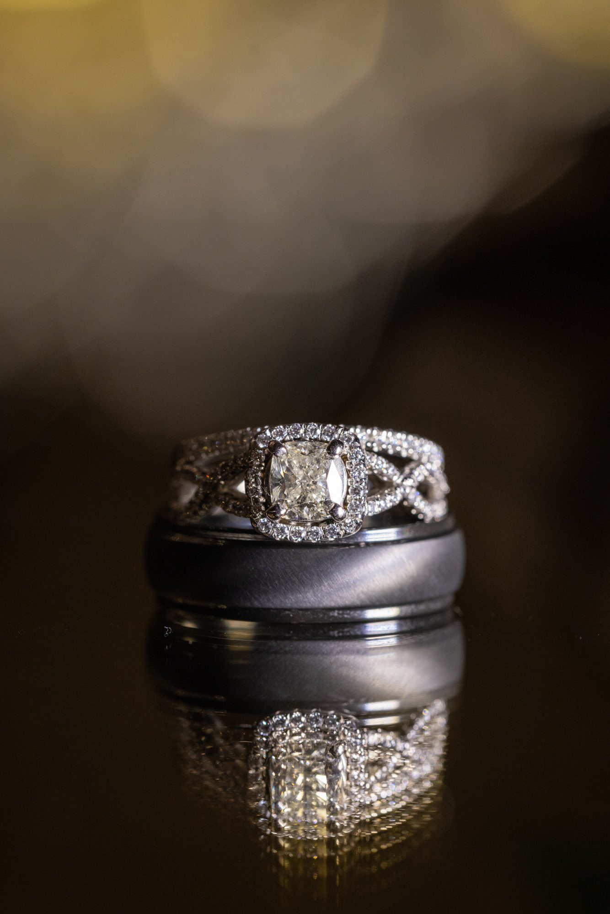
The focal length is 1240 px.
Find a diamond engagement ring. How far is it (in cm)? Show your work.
Position in the image: (307, 477)
Edges: (173, 480), (444, 477)
Size in pixels = sqrt((444 - 173)**2 + (480 - 477)**2) = 271 px
True size ~ 1.9 cm
Depth = focal length * true size / size in pixels = 1240 * 1.9 / 271 = 8.7 cm
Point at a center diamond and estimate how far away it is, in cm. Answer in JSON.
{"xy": [306, 480], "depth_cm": 8.8}
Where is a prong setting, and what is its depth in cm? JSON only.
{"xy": [304, 473], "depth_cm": 8.8}
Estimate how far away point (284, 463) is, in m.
0.088
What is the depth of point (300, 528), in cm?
8.7
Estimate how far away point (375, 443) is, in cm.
9.2
